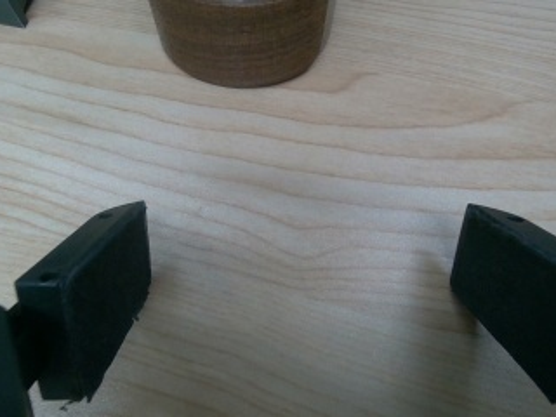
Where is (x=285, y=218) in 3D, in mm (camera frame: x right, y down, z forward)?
(2, 3, 111)

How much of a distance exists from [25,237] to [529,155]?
0.515 feet

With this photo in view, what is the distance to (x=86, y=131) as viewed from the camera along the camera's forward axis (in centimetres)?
12.4

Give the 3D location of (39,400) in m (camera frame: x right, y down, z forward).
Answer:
(-0.051, 0.041, 0.078)

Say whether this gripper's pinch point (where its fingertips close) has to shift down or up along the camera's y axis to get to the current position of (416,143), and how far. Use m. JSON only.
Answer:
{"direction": "up", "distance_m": 0.028}

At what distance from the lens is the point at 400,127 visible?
127 millimetres

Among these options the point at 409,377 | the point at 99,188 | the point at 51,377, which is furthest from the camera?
the point at 99,188

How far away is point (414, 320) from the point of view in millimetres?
98

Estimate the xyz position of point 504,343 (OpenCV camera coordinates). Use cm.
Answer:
(4.5, 2.6, 7.6)

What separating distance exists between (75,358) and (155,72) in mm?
108

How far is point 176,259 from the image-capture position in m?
0.104

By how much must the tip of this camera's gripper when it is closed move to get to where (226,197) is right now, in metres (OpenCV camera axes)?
(-0.020, -0.010, 0.001)

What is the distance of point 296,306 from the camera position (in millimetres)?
99

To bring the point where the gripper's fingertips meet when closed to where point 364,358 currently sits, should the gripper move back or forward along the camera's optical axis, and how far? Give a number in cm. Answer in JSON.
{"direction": "back", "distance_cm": 1.9}

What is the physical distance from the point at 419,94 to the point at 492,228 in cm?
7.3

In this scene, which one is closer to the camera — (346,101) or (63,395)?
(63,395)

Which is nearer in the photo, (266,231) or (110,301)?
(110,301)

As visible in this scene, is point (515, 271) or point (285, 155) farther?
point (285, 155)

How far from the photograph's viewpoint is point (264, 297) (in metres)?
0.100

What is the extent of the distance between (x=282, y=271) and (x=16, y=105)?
0.111 m

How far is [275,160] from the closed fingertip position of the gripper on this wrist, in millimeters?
23

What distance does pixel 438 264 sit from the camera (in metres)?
0.106

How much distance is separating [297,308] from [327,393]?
2.1 centimetres

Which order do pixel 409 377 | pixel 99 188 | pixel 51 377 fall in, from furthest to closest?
pixel 99 188
pixel 409 377
pixel 51 377

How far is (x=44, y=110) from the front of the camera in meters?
0.128

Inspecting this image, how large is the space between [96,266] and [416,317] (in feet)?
0.255

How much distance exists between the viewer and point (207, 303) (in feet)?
0.325
